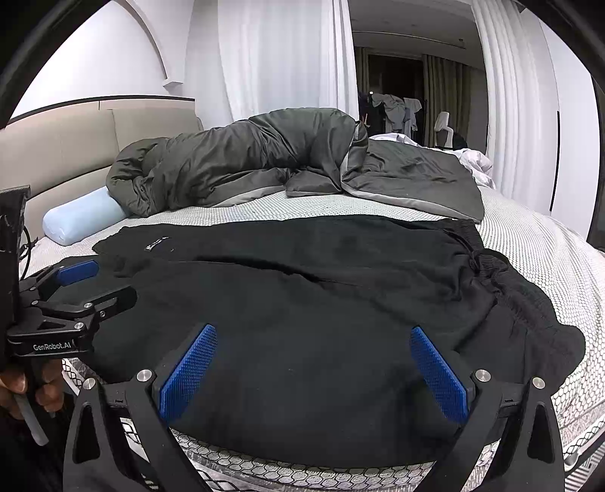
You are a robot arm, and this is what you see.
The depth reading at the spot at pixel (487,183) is 104.4 cm.
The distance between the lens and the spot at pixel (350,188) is 75.5 cm.
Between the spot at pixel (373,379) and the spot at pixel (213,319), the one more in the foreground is the spot at pixel (373,379).
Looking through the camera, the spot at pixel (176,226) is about 54.4 cm away.
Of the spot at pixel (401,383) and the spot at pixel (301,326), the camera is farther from the spot at pixel (301,326).
